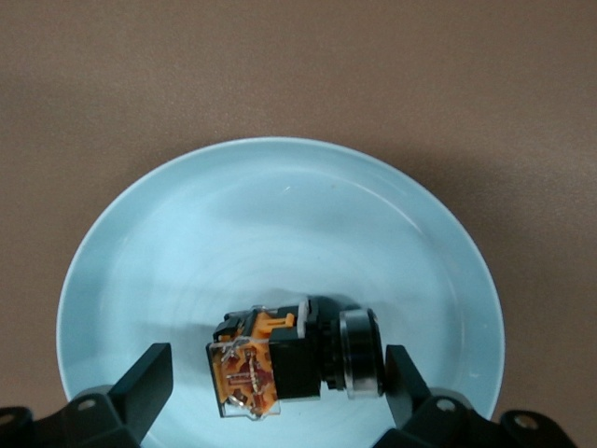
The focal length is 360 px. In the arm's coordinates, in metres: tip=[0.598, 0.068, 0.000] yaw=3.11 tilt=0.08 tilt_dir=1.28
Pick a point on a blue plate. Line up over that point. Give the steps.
Blue plate: at (280, 187)
Spot straight below the gripper: (278, 364)
Offset right in the image ≈ 0.003 m
Offset up in the image ≈ 0.080 m
Image right, in the arm's axes = (cos(yaw), sin(yaw)) = (cos(3.11), sin(3.11)) = (-1.000, 0.032)
Image up, in the arm's axes = (-sin(yaw), cos(yaw)) = (-0.032, -1.000)
Move = offset right × image right + offset up × image up = 0.003 × (-1.000, 0.032) + 0.080 × (-0.032, -1.000) = (-0.006, -0.080) m
Goal = tip + move = (0.598, 0.068) + (-0.006, -0.080) = (0.592, -0.012) m
Distance to move = √((-0.006)² + (-0.080)²) = 0.080 m
Already lined up (within 0.02 m)? 0.080 ≥ 0.02, so no
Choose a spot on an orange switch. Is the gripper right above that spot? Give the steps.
Orange switch: at (294, 360)
Spot straight below the gripper: (278, 364)
Offset right in the image ≈ 0.008 m
Offset up in the image ≈ 0.016 m
Image right, in the arm's axes = (cos(yaw), sin(yaw)) = (cos(3.11), sin(3.11)) = (-1.000, 0.032)
Image up, in the arm's axes = (-sin(yaw), cos(yaw)) = (-0.032, -1.000)
Move = offset right × image right + offset up × image up = 0.008 × (-1.000, 0.032) + 0.016 × (-0.032, -1.000) = (-0.009, -0.016) m
Goal = tip + move = (0.598, 0.068) + (-0.009, -0.016) = (0.589, 0.052) m
Distance to move = √((-0.009)² + (-0.016)²) = 0.018 m
Lined up (within 0.02 m)? 0.018 < 0.02, so yes
